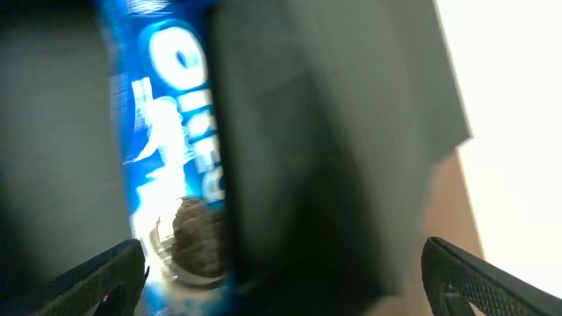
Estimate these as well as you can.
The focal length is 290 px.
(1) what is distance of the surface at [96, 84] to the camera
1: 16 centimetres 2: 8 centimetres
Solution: 1
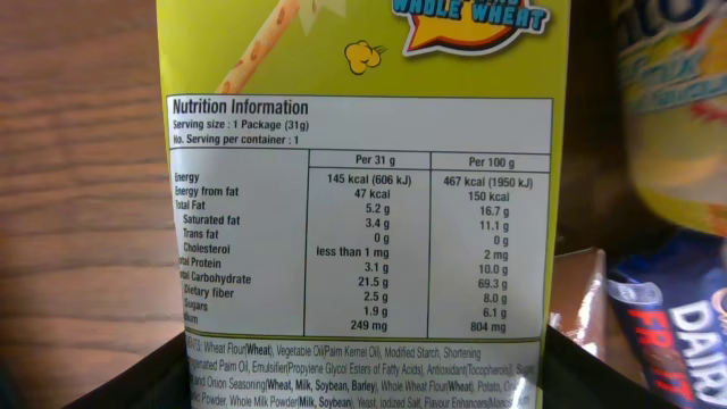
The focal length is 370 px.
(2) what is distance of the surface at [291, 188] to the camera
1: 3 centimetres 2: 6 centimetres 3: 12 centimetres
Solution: 2
